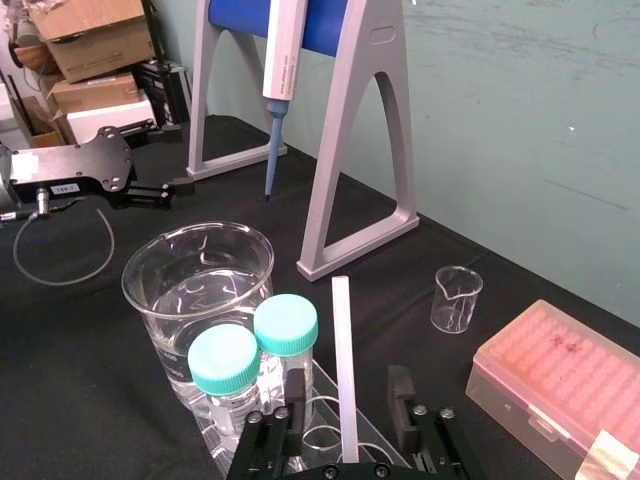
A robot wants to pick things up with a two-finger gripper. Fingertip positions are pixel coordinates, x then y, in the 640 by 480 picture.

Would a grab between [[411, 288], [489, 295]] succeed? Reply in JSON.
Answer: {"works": true}

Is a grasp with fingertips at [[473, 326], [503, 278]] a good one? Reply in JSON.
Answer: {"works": false, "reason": "slips"}

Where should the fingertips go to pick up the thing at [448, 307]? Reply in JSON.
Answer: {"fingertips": [[419, 295], [487, 314]]}

